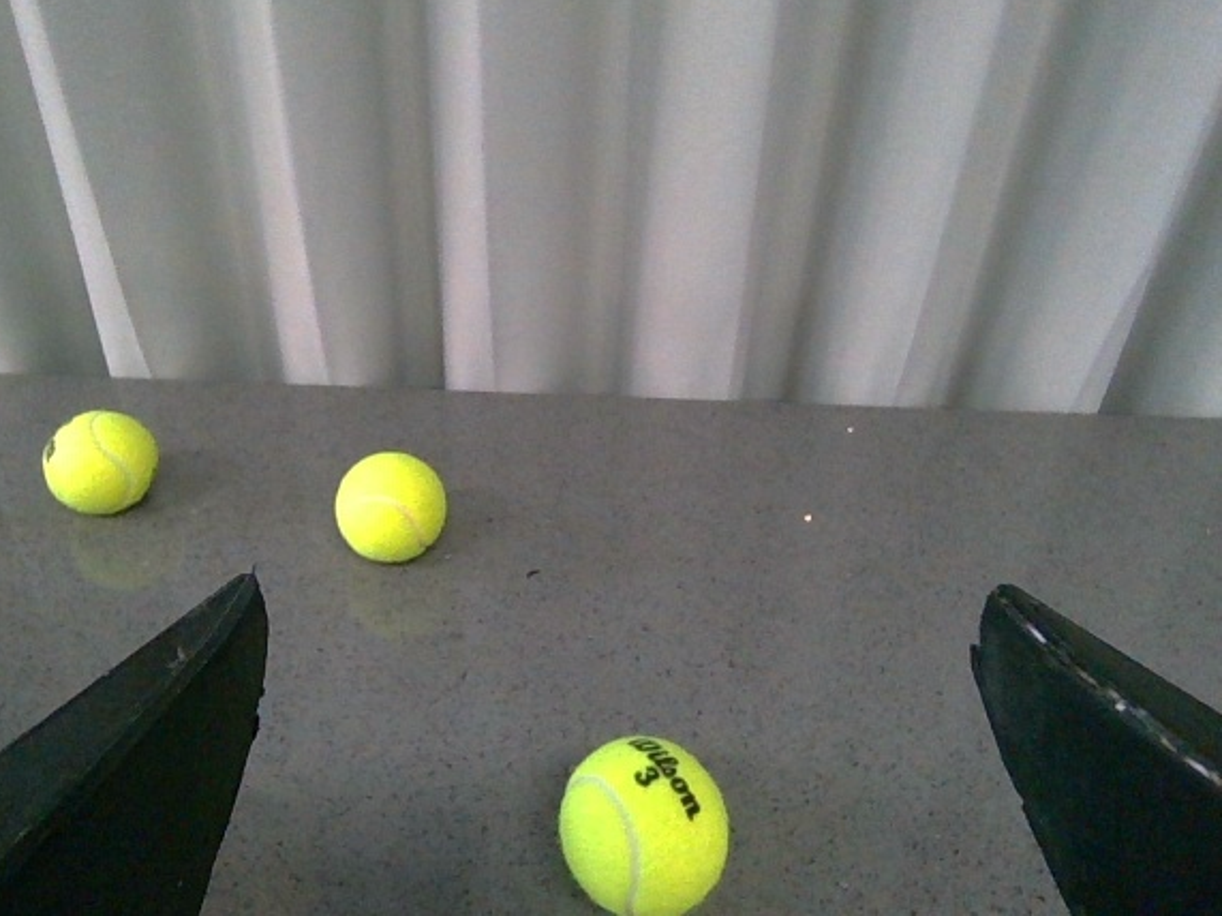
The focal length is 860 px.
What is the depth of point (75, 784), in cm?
6.7
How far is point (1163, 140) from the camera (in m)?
0.598
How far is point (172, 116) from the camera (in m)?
0.651
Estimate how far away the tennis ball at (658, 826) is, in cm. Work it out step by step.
Physical span ~ 6.6 cm
Edge pixels: (559, 826), (728, 826)
Span in pixels = 728 - 559 = 169 px
Depth = focal length * physical span / span in pixels = 860 * 6.6 / 169 = 33.6 cm
